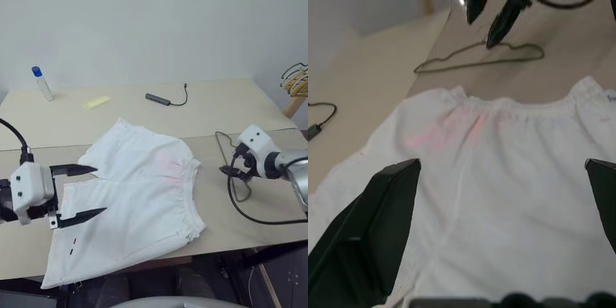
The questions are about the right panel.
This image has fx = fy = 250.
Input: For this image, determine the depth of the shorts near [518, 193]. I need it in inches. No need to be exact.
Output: 10 inches.
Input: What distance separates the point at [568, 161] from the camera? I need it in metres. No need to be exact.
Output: 0.26 metres.
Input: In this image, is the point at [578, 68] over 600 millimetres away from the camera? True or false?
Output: False.
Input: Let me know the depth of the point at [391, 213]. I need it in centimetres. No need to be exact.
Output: 7 centimetres.
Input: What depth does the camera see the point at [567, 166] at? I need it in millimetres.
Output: 255 millimetres.
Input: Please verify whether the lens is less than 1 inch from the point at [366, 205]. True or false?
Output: False.
